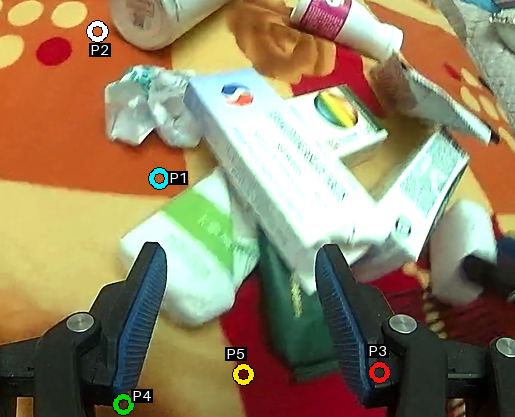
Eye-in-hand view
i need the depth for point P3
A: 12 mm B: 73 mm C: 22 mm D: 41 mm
B

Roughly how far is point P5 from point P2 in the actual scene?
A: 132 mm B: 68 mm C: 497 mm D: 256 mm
D

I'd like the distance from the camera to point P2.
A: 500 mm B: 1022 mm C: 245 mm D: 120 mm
C

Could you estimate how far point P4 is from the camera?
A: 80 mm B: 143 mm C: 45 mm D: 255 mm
B

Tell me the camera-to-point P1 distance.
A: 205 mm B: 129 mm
A

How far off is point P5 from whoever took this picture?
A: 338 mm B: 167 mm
B

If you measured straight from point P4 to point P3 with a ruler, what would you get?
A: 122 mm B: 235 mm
A

